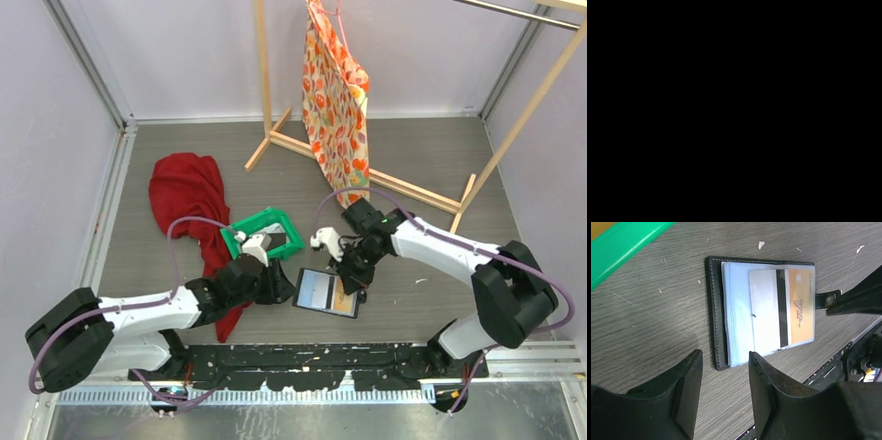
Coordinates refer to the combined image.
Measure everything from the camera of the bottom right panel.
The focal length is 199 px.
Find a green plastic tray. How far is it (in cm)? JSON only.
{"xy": [603, 257], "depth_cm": 6.8}
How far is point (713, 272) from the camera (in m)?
0.173
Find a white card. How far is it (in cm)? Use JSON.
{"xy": [765, 309], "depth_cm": 20.4}
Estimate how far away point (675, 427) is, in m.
0.075
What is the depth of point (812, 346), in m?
0.284
